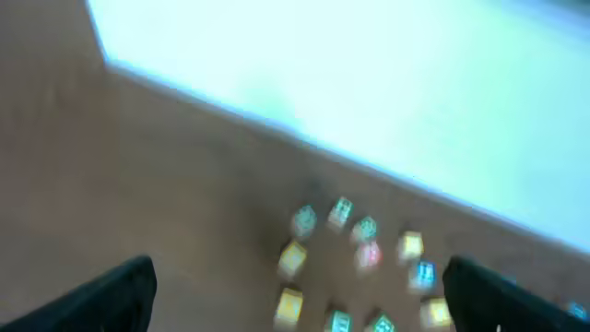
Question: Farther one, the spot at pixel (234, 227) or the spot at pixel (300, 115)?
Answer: the spot at pixel (300, 115)

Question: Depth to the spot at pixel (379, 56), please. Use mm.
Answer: 468 mm

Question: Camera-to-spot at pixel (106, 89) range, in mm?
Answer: 602 mm

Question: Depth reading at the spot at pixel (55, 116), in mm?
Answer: 541 mm

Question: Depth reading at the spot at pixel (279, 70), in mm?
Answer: 544 mm

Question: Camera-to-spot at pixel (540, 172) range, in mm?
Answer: 530 mm

